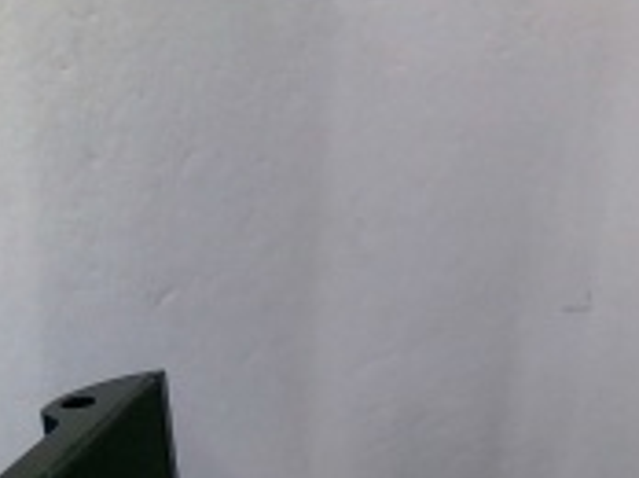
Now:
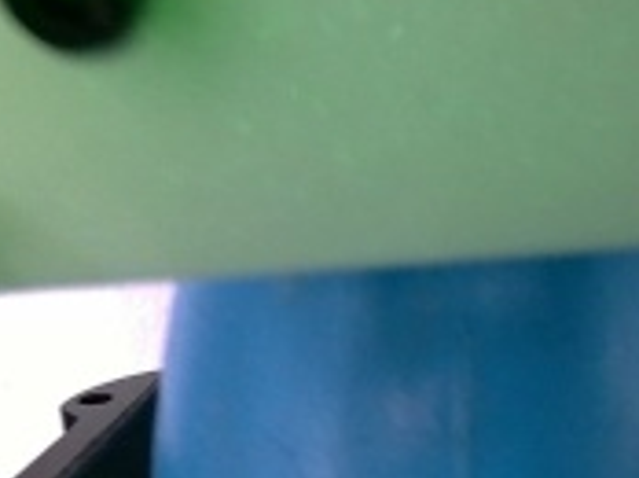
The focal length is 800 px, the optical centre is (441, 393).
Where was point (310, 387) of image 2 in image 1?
out of view
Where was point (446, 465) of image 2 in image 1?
out of view
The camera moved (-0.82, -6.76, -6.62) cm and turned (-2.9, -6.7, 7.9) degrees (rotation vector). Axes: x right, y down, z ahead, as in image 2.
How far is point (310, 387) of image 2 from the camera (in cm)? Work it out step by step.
Same point in image 1: out of view, so can't triangulate
Depth by eye ≈ 6.4 cm
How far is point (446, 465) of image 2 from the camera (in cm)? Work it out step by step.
Same point in image 1: out of view, so can't triangulate
Depth by eye ≈ 6.3 cm
